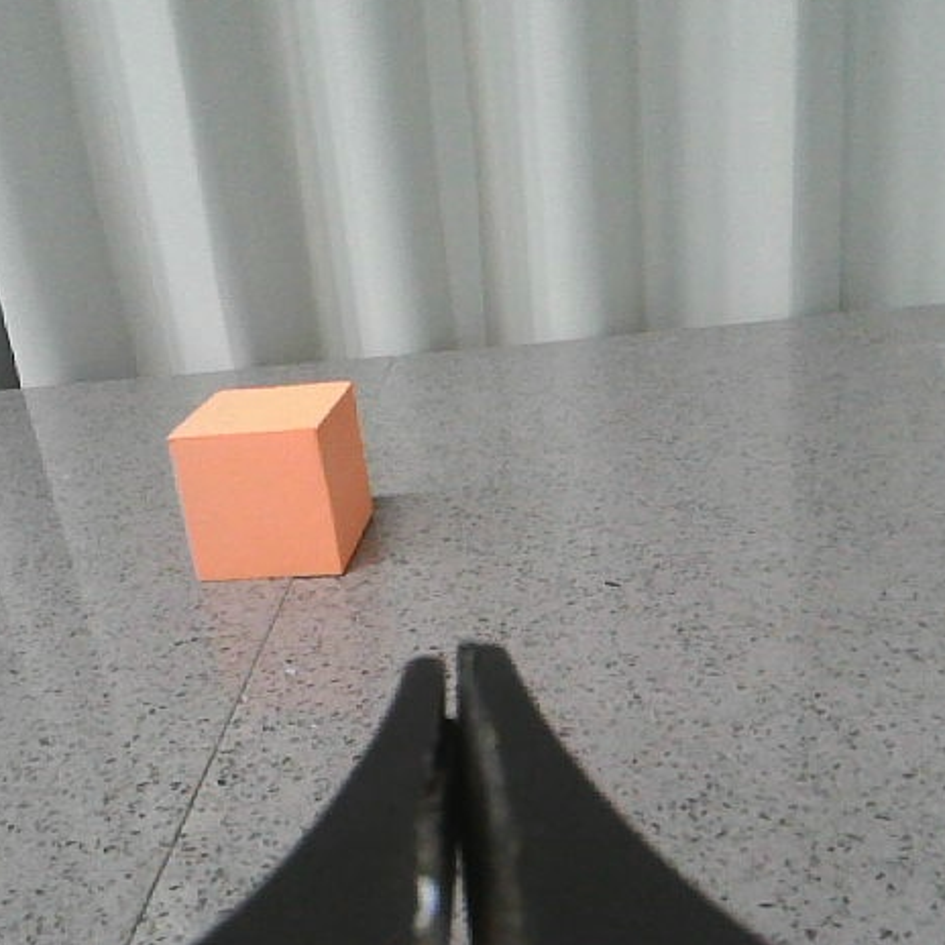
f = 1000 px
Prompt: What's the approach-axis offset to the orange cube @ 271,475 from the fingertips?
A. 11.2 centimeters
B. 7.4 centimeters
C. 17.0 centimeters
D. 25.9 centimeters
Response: D

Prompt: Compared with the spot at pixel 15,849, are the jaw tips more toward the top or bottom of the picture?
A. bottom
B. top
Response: B

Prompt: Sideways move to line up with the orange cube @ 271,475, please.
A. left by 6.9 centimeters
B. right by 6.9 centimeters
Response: A

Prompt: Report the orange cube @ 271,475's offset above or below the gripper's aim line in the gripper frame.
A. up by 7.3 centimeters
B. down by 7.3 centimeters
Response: B

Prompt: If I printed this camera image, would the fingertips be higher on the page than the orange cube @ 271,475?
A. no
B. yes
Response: A

